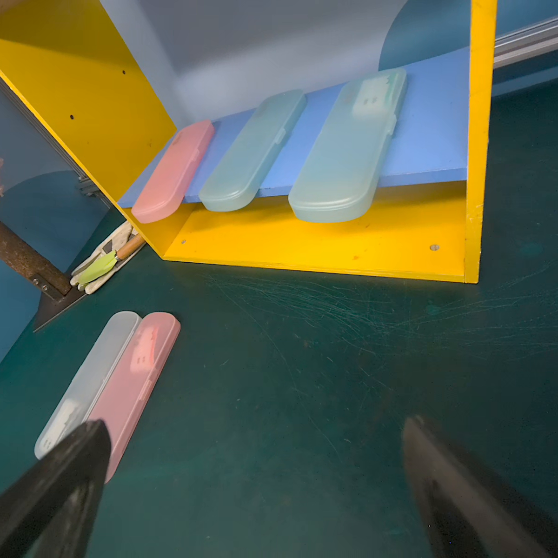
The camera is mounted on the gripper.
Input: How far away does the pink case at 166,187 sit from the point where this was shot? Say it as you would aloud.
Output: forty-four centimetres
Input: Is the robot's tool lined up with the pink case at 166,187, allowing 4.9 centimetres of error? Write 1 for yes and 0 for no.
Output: 0
